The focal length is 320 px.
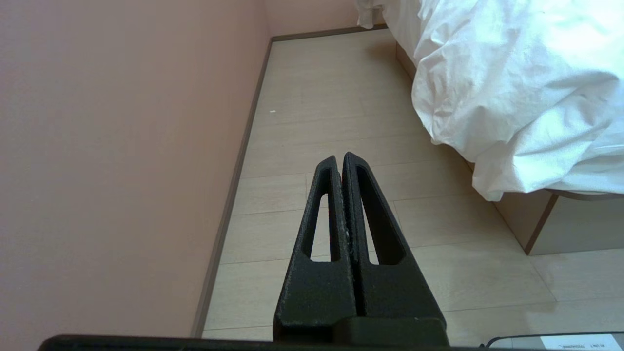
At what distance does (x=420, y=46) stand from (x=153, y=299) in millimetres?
792

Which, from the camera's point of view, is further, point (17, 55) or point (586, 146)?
point (586, 146)

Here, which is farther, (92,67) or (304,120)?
(304,120)

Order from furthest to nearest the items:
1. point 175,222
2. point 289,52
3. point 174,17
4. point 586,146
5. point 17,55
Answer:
point 289,52, point 174,17, point 175,222, point 586,146, point 17,55

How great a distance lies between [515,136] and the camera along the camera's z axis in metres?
0.509

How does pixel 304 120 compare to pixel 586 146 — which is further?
pixel 304 120

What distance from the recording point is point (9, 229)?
352 millimetres

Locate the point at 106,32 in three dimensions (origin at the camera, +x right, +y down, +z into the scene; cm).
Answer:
(-37.2, -26.2, 54.7)

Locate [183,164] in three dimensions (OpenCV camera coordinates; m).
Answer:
(-0.338, -0.041, 0.798)

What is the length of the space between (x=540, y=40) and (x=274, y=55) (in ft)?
6.705

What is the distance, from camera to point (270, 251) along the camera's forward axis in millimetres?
964

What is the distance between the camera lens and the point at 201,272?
2.761 ft

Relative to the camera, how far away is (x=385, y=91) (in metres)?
1.671

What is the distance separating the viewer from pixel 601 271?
0.801 meters

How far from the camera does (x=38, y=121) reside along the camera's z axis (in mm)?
400

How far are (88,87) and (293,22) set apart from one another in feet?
7.354

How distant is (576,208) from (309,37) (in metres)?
2.237

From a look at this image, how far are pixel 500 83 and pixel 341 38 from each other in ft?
7.072

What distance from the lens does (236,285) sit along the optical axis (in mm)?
886

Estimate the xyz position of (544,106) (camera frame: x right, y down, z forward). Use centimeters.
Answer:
(34.5, -11.1, 46.9)

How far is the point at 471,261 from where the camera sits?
0.865m

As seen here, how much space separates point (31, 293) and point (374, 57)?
6.733 feet

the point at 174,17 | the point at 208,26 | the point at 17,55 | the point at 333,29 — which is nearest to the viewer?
the point at 17,55
